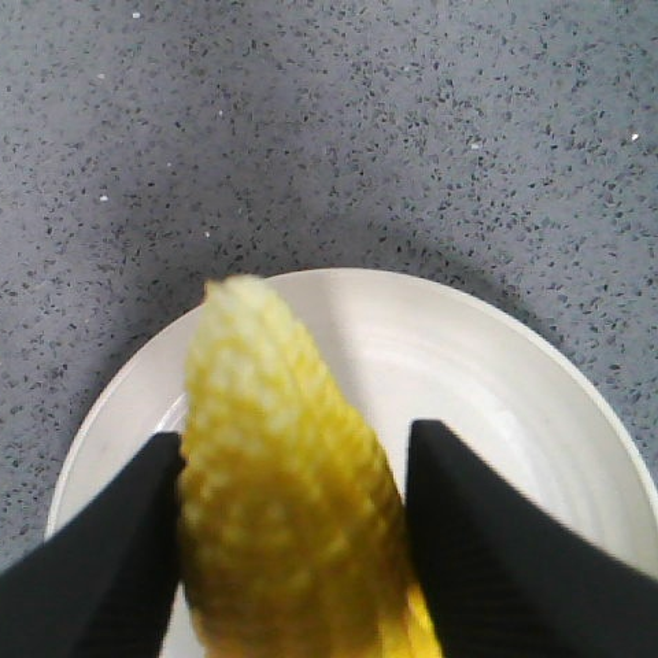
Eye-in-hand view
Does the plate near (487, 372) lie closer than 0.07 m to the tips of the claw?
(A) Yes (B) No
(B)
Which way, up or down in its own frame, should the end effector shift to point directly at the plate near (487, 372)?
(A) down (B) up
(A)
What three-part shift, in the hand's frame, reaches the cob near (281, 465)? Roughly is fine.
0.00 m to the left, 0.01 m up and 0.02 m back
